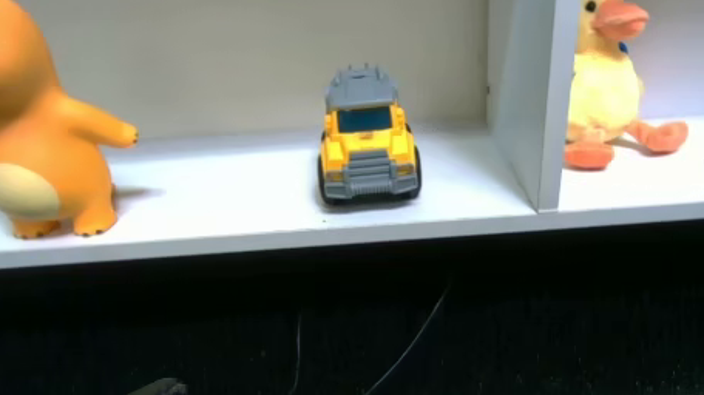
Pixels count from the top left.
Input: In a top-bottom mirrored copy of this photo, which side shows the yellow duck, left or right?
Output: right
Input: Turned a quarter turn clockwise, would the yellow truck sit above the orange toy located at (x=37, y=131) in the picture?
Output: no
Input: Sweeping upward from the bottom border of the picture, would the yellow truck be reached before the yellow duck?
Output: yes
Input: With the gripper at the image centre, which of its sides is less likely to bump the yellow duck, left or right?
Output: left
Input: Tapping the orange toy on its right side as the camera sees it: will that move the orange toy away from the yellow truck?
Output: yes
